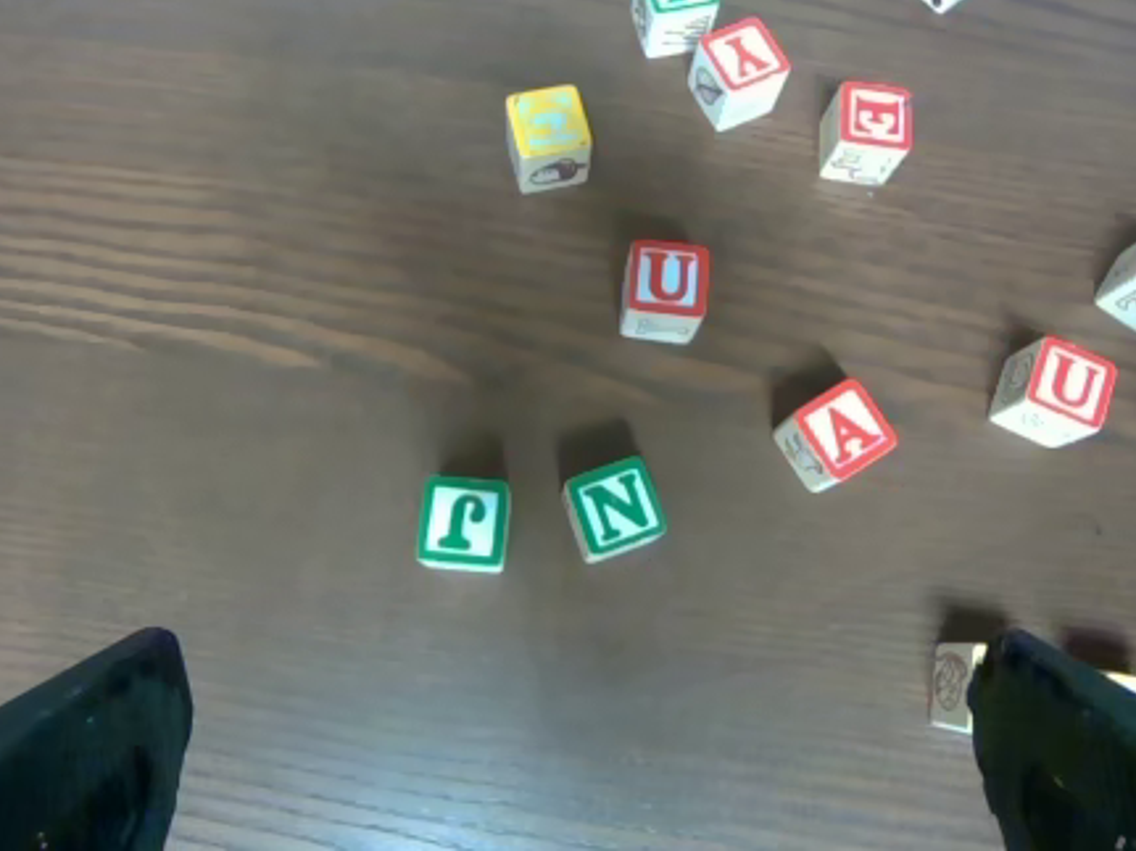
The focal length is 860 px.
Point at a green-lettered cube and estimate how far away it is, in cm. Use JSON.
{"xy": [465, 509], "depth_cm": 30.2}
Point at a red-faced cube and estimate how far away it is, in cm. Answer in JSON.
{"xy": [662, 296], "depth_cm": 32.8}
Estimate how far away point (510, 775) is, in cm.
30.5
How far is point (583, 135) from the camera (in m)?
0.349
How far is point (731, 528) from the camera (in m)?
0.335
